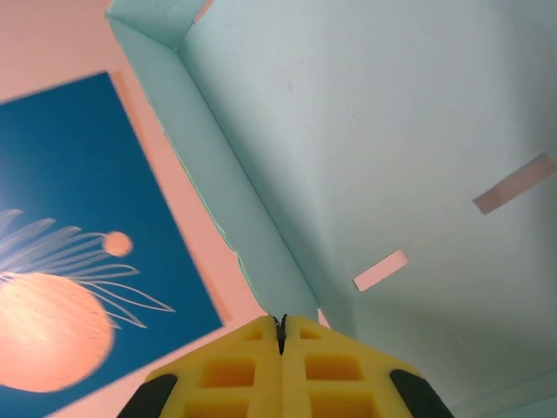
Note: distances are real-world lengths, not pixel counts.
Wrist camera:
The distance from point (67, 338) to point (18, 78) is 36.1 centimeters.
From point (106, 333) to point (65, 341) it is 5.5 centimeters.
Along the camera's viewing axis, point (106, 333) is 50.2 centimeters out.
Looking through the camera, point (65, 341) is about 48.8 centimeters away.
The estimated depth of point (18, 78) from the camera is 44.3 centimeters.
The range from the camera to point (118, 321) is 50.5 centimeters.
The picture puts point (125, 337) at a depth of 51.0 centimeters.
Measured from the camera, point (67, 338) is 48.9 centimeters away.
